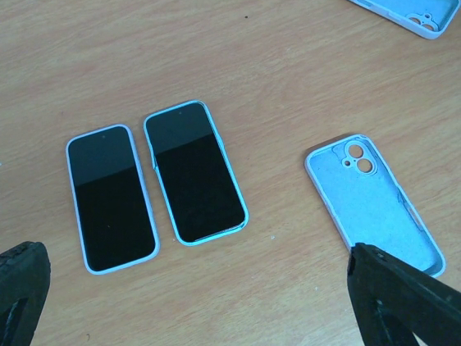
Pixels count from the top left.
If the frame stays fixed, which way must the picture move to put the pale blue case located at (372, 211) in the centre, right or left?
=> Left.
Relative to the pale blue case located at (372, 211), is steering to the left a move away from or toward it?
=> Away from.
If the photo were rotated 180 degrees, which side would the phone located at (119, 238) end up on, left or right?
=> Right.
